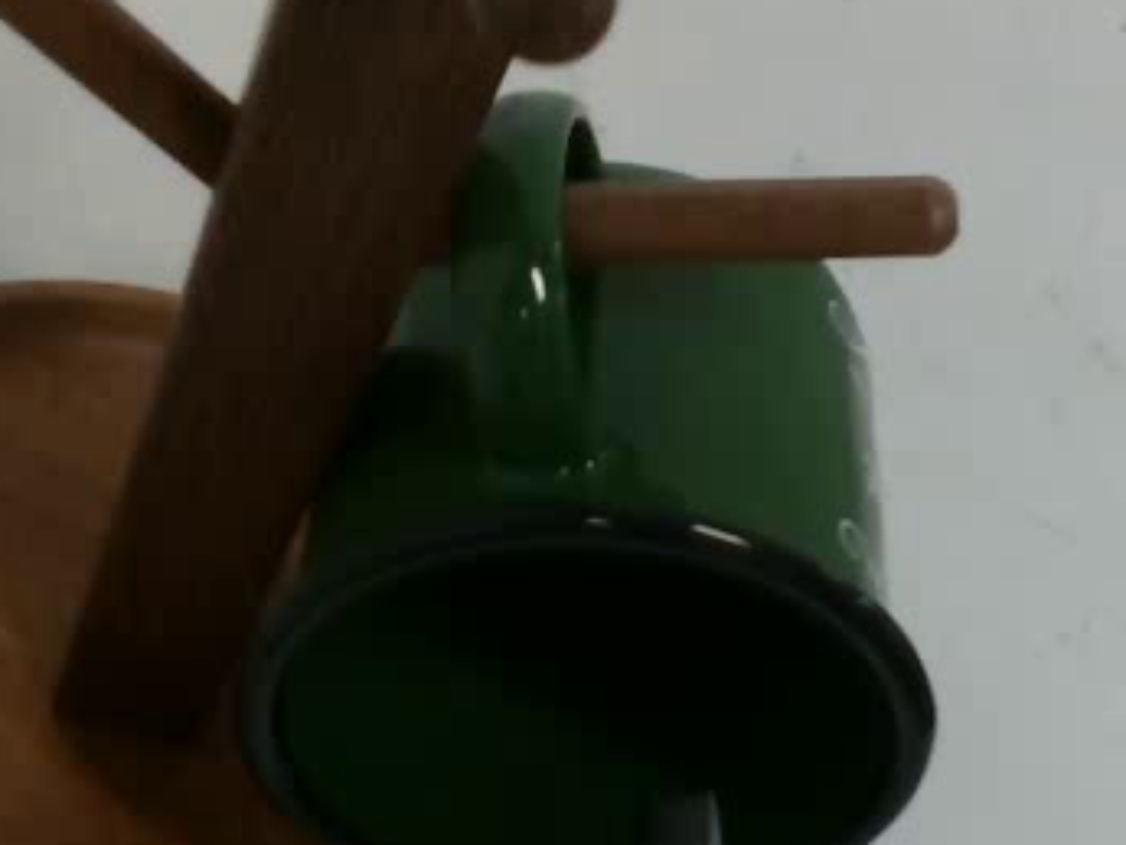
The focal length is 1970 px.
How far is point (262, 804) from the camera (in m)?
0.33
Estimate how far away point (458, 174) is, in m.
0.23
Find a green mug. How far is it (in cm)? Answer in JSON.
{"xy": [589, 598], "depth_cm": 32.0}
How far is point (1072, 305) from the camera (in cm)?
49.3
